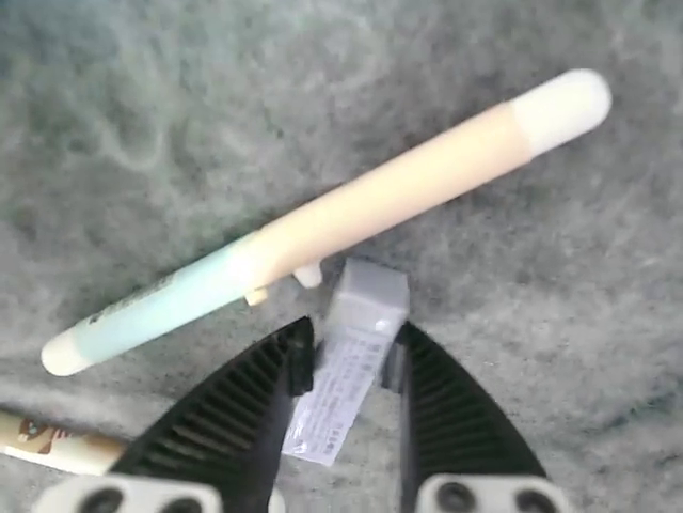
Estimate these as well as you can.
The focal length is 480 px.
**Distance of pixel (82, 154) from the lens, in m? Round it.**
Pixel (82, 154) sits about 0.10m away.

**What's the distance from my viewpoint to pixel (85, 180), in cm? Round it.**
I'd estimate 11cm.

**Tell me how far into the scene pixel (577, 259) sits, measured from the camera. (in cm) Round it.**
I'd estimate 12cm.

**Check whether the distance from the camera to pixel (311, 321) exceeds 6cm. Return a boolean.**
True

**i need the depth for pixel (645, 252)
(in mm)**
I'd estimate 115mm.

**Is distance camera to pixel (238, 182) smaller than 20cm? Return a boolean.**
True

